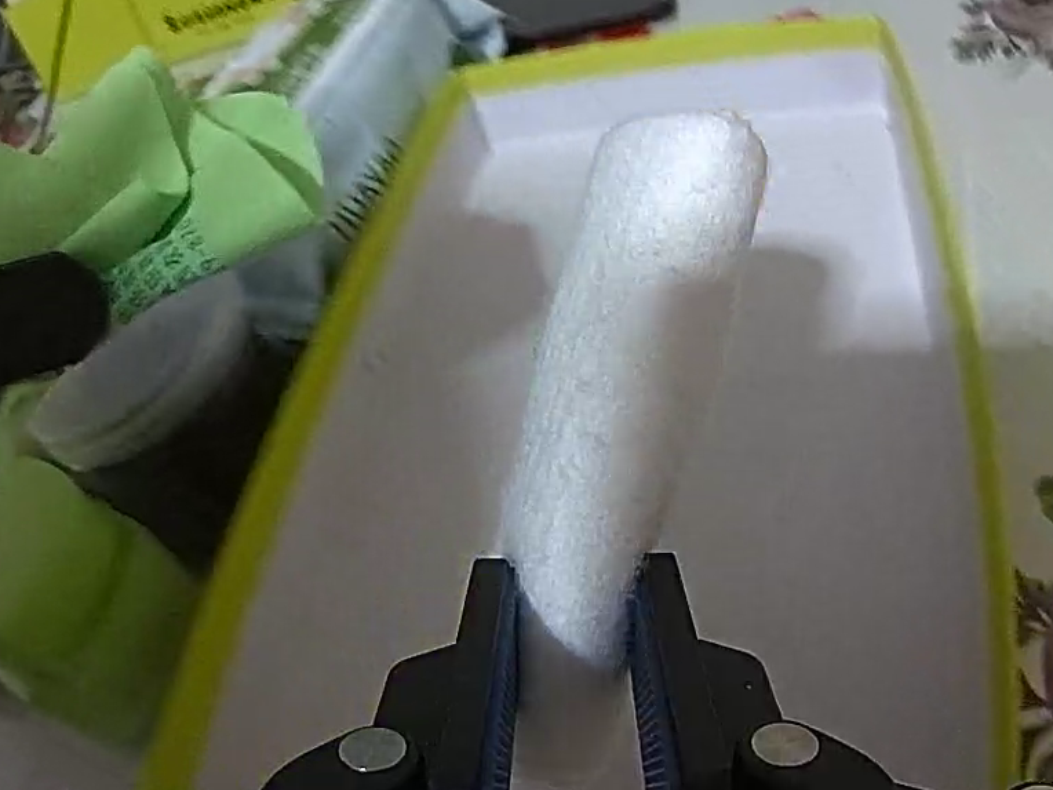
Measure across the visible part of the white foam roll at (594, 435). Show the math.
True span ≈ 2.3 cm
Opposite edges: (524, 415), (683, 460)
Apparent span = √((683 − 524)² + (460 − 415)²) = 165 px
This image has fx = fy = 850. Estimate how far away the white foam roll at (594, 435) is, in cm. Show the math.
Depth = focal length × true span ÷ apparent span = 850 × 2.3 ÷ 165 = 11.8 cm
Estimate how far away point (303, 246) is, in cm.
22.9
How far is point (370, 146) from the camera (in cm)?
25.4
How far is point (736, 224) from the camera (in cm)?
11.4
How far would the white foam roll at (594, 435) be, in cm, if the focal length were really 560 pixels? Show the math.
Depth = focal length × true span ÷ apparent span = 560 × 2.3 ÷ 165 = 7.8 cm
